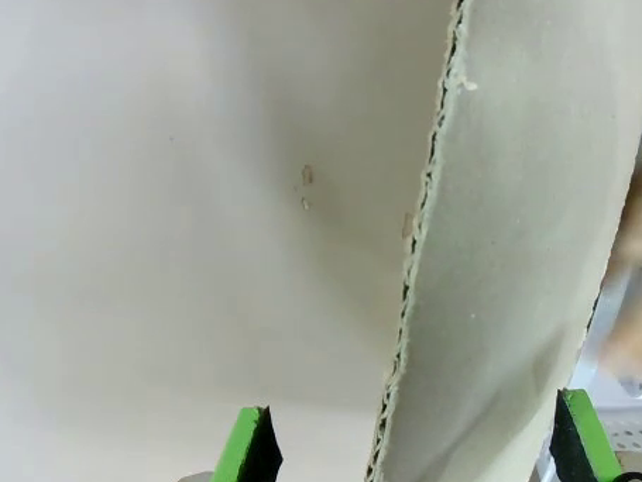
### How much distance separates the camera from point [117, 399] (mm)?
approx. 303 mm

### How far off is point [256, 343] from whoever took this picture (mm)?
approx. 286 mm

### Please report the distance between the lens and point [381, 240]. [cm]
approx. 26.6 cm

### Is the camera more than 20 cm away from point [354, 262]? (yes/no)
yes

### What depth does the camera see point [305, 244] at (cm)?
approx. 26.8 cm

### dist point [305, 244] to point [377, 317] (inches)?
approx. 2.3 in

